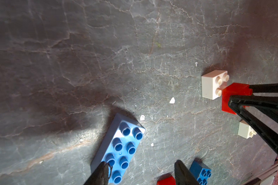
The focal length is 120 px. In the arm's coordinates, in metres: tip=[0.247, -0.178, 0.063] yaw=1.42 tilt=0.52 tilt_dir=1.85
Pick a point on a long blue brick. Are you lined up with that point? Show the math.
Long blue brick: at (121, 146)
Spot straight below the gripper: (126, 143)
Error right in the picture ≈ -0.006 m
Error up in the picture ≈ -0.001 m
Picture right, in the arm's axes = (cos(yaw), sin(yaw)) = (cos(1.42), sin(1.42)) = (0.150, 0.989)
Picture up, in the arm's axes = (-sin(yaw), cos(yaw)) = (-0.989, 0.150)
Move = error right × picture right + error up × picture up = -0.006 × (0.150, 0.989) + (-0.001) × (-0.989, 0.150) = (0.000, -0.006) m
New position = tip + move = (0.247, -0.178) + (0.000, -0.006) = (0.247, -0.184) m
Length of the move = √(0.000² + (-0.006)²) = 0.006 m
Lined up (within 0.02 m)? 0.006 < 0.02, so yes
